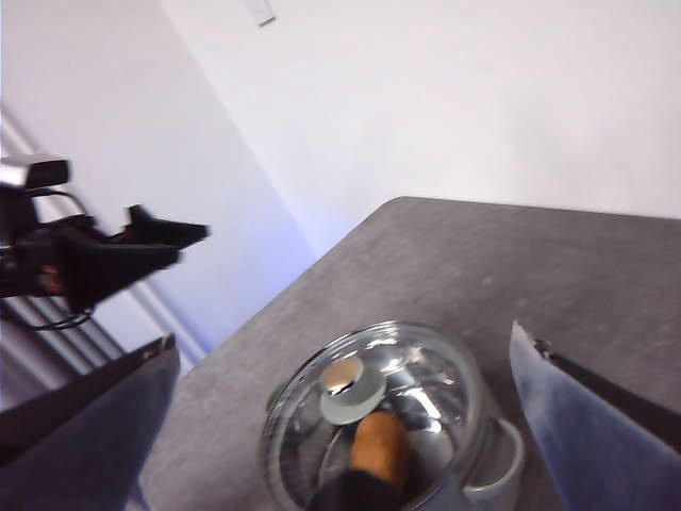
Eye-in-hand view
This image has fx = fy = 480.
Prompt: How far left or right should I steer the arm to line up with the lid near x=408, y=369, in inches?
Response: 2.6 to the right

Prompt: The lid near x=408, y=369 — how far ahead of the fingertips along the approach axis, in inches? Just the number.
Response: 13.3

